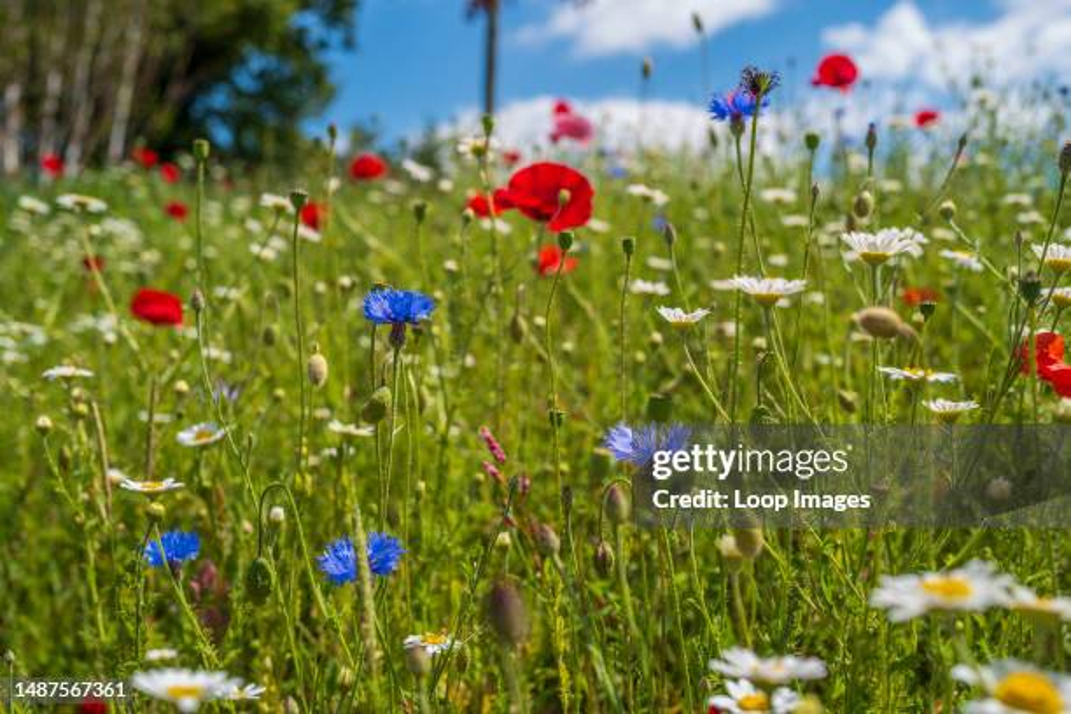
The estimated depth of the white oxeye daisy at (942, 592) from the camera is 48.5cm.
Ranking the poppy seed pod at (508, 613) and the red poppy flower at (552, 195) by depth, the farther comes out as the red poppy flower.
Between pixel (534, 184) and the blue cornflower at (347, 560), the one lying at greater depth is pixel (534, 184).
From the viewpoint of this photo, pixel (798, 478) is 71.6cm away.
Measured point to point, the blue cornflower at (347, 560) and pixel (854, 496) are 23.9cm apart.
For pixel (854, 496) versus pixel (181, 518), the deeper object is pixel (181, 518).
